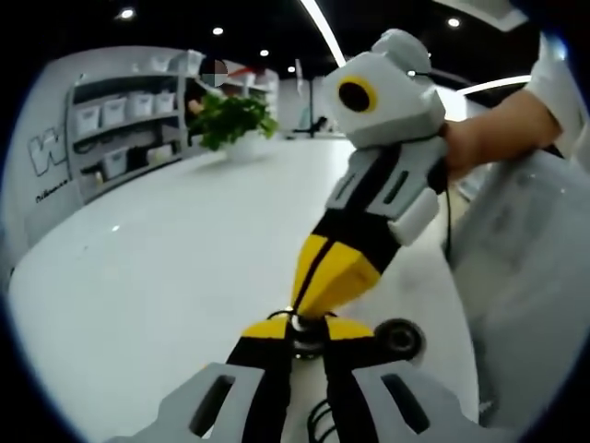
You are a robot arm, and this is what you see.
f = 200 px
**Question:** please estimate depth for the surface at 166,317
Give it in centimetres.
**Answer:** 13.3

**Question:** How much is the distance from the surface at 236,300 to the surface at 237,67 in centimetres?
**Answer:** 428.6

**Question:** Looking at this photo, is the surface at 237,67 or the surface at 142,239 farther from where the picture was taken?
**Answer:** surface at 237,67

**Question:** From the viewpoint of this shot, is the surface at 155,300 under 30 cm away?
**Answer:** Yes.

